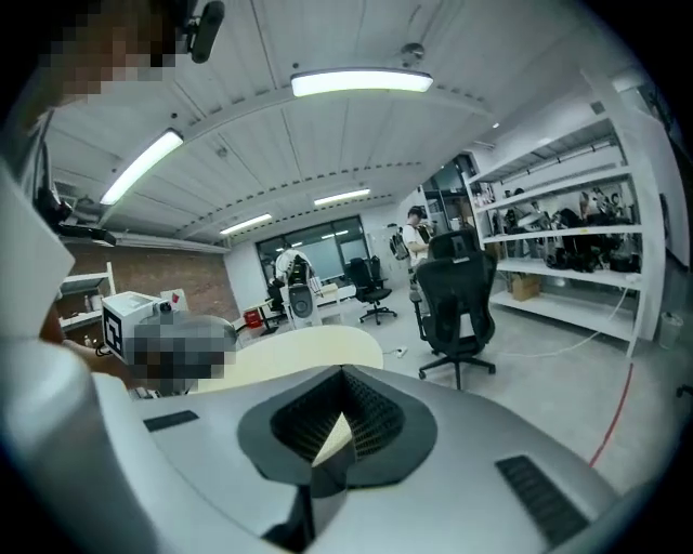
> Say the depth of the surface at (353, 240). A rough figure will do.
Maybe 17 feet.
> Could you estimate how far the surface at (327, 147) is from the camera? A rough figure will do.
The depth is 7 feet.
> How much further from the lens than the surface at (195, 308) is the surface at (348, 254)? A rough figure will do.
Approximately 6 feet.
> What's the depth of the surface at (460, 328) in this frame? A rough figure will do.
That's 3 feet.
